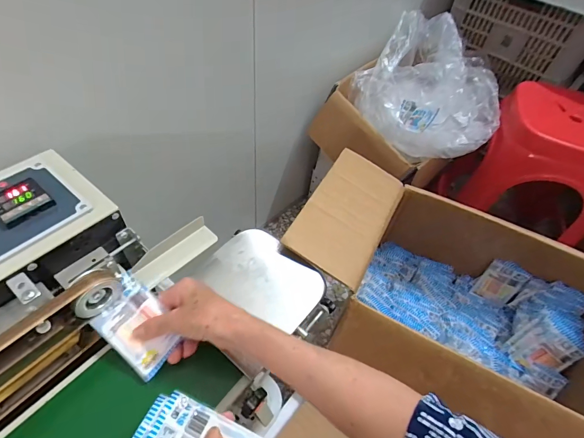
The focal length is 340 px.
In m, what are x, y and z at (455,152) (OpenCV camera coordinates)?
(0.376, -0.154, 0.775)

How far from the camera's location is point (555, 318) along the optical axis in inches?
22.97

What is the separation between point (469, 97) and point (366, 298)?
0.549 meters

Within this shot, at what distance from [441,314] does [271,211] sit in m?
0.545

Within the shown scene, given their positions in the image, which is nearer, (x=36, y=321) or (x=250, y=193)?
(x=36, y=321)

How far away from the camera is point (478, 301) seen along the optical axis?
67.8cm

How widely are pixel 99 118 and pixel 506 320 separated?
0.920 meters

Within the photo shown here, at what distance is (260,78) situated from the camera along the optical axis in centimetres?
79.7

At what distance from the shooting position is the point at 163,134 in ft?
2.515

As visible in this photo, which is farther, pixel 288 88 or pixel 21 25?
pixel 288 88

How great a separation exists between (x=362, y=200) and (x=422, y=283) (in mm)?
268

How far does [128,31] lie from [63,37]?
0.119 meters

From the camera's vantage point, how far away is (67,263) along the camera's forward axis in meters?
0.360

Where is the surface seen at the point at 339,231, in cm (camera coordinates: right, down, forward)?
(7.3, 2.0, 51.8)

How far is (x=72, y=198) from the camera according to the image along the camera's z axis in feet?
1.209

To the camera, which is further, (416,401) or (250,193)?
(250,193)

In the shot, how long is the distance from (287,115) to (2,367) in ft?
2.397

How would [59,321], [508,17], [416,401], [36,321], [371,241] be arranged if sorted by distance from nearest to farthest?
[416,401]
[36,321]
[59,321]
[371,241]
[508,17]

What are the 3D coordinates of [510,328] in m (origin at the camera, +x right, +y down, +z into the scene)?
(0.416, 0.208, 0.638)

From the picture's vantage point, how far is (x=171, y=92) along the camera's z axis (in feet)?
2.486

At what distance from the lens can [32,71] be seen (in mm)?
636

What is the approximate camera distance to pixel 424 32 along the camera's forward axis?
89.3 centimetres

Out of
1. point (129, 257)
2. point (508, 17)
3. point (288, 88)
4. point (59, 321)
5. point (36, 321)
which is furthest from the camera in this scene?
point (508, 17)
